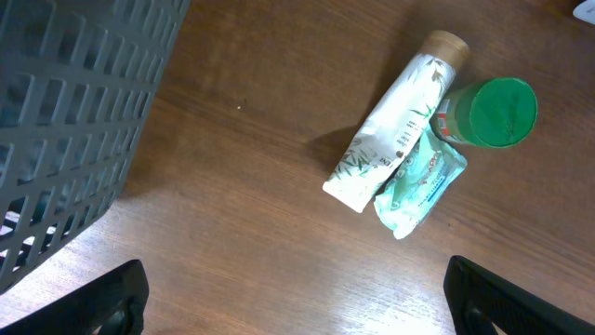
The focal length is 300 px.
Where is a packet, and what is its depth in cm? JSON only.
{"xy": [434, 164], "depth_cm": 32.4}
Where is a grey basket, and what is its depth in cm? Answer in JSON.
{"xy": [85, 49], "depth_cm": 17.7}
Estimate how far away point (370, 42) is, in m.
0.346
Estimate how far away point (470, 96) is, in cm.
28.3
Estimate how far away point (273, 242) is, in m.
0.379
